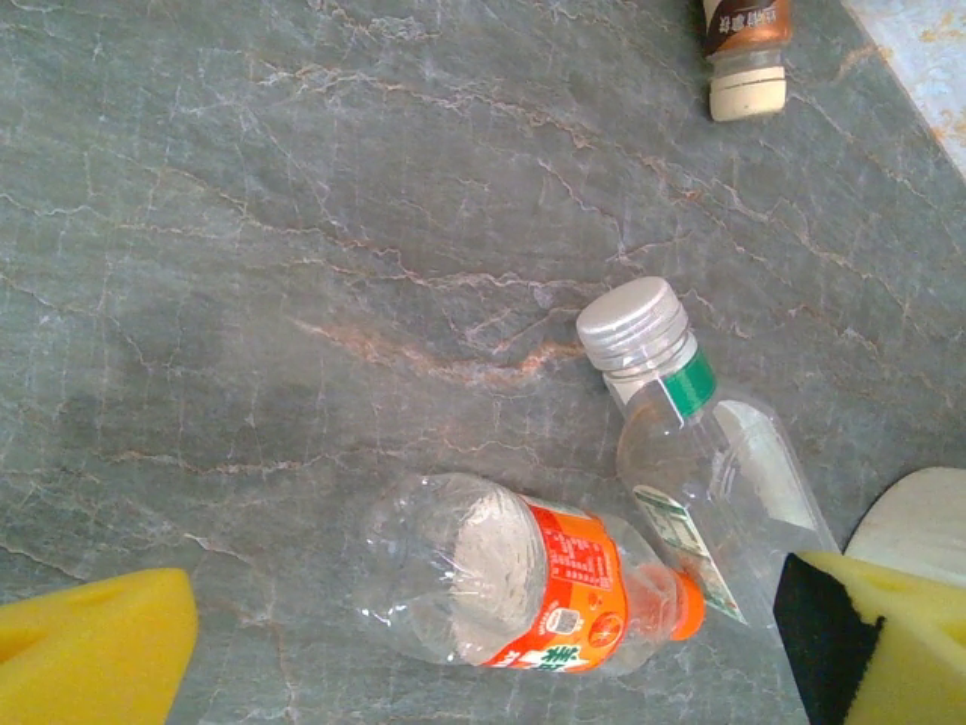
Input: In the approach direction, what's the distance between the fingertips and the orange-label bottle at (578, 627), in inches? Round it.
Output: approx. 3 inches
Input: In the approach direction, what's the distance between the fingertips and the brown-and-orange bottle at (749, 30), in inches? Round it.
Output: approx. 9 inches
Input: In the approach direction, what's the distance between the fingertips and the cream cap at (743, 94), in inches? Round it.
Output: approx. 9 inches
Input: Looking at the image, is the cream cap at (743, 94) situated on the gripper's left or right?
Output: right
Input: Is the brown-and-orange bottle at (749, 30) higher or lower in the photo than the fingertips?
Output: higher
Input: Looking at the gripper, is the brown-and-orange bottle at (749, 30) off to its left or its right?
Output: right
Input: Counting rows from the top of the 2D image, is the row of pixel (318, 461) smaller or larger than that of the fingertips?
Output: smaller
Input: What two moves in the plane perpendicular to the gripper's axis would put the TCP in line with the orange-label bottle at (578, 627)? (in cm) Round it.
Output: 3 centimetres right, then 9 centimetres down
